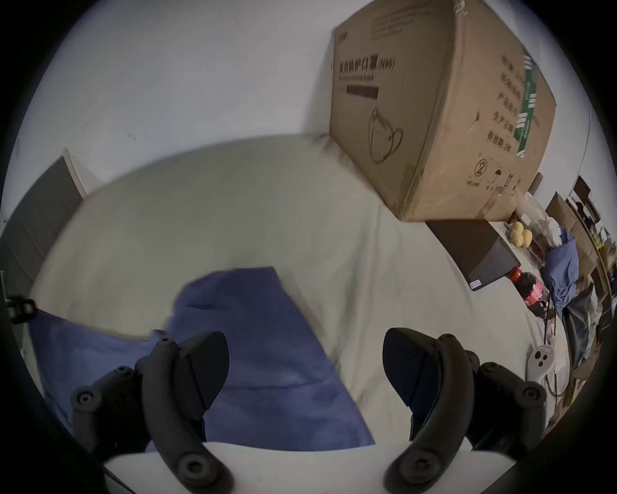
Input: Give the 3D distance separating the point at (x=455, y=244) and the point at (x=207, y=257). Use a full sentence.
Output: The actual distance between the point at (x=455, y=244) and the point at (x=207, y=257) is close to 43.0cm.
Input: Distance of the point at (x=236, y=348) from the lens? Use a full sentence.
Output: The camera's distance to the point at (x=236, y=348) comes out to 15.7cm.
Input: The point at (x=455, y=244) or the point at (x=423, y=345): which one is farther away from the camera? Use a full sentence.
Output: For the point at (x=455, y=244) versus the point at (x=423, y=345), the deeper object is the point at (x=455, y=244).
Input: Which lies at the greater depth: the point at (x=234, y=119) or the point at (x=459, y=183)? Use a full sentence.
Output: When the point at (x=234, y=119) and the point at (x=459, y=183) are compared by camera distance, the farther is the point at (x=234, y=119).
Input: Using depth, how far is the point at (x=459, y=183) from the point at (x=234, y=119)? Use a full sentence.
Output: Taking depth into account, the point at (x=459, y=183) and the point at (x=234, y=119) are 78.9cm apart.
